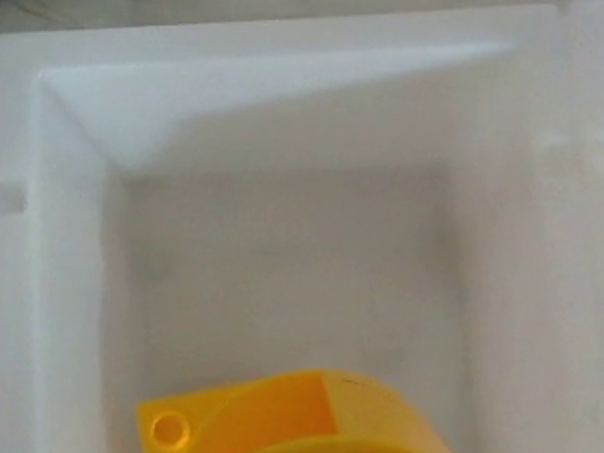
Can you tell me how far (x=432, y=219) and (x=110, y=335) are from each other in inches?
3.97

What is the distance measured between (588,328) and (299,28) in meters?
0.085

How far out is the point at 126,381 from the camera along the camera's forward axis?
7.97 inches

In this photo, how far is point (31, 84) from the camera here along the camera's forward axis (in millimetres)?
151

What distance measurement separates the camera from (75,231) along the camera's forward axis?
166mm

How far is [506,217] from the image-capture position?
0.171 metres

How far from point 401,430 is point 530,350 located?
94 millimetres

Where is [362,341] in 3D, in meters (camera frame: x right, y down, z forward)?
(0.018, 0.035, 0.214)

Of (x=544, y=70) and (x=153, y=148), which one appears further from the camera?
(x=153, y=148)

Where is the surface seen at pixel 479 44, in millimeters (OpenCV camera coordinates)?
(37, -38, 151)

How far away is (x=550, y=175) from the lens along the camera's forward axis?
14.5 cm

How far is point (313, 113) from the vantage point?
0.579 feet

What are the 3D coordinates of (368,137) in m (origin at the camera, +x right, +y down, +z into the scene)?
(0.018, -0.023, 0.192)

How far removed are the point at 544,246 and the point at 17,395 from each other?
0.355 ft

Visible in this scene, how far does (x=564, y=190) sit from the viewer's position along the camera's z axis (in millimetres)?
144

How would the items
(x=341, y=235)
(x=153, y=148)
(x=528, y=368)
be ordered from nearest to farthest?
(x=528, y=368), (x=153, y=148), (x=341, y=235)

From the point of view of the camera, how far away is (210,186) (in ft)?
0.731

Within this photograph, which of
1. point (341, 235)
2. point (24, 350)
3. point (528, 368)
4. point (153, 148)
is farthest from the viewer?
point (341, 235)

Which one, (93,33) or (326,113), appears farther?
(326,113)

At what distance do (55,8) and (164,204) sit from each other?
0.247 feet

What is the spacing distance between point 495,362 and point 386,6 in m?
0.122

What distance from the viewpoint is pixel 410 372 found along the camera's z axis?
211mm

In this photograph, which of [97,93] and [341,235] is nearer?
[97,93]
